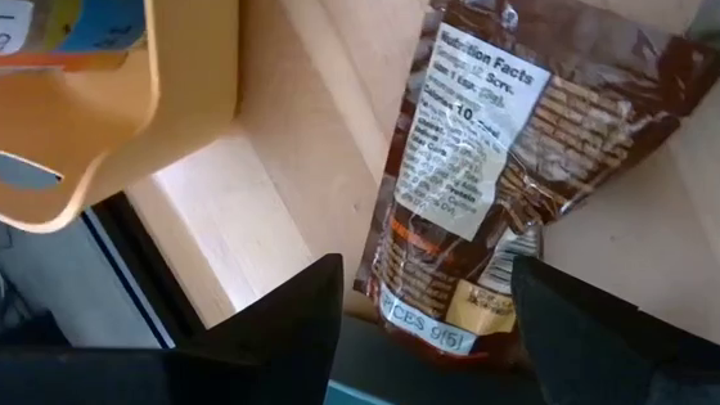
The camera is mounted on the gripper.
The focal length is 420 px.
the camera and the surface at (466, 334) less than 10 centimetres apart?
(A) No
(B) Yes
(A)
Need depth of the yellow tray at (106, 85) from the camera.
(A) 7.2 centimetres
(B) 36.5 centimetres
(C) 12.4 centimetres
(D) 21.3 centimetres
(D)
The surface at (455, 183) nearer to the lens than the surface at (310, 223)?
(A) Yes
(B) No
(A)
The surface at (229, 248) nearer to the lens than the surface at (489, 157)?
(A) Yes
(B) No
(B)
